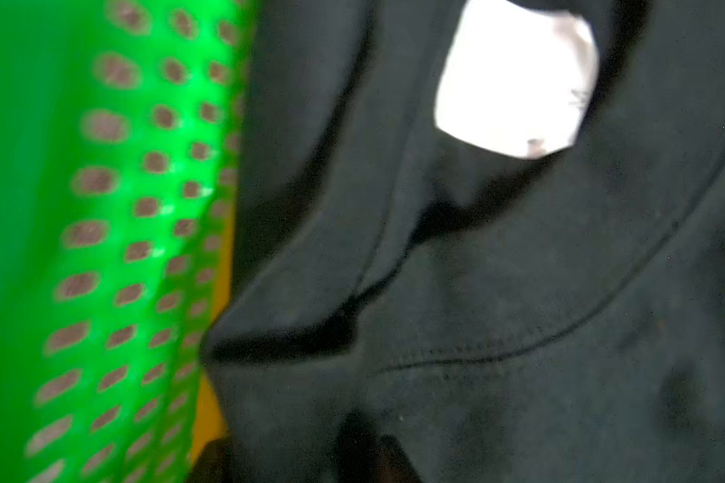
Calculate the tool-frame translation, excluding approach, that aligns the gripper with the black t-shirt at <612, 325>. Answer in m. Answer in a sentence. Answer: The gripper should go 0.073 m to the right and 0.022 m up.
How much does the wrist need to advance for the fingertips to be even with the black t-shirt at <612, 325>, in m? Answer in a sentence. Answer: Projected onto the approach axis, the distance from the fingertips to the black t-shirt at <612, 325> comes to 0.015 m.
